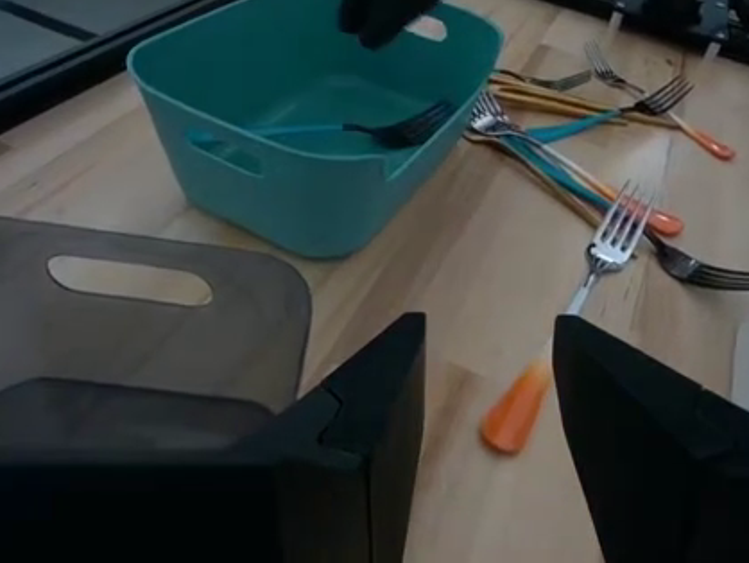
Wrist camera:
remaining stroke from the fingertips to the dark fork at (696, 273) = 228 mm
fingertip distance (the orange handle at (507, 422)) = 164 mm
planar gripper move to the teal bin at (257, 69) = 134 mm left; 35 mm up
the teal bin approach depth from fingertips = 294 mm
the dark fork at (696, 273) lateral offset from jaws = 140 mm right
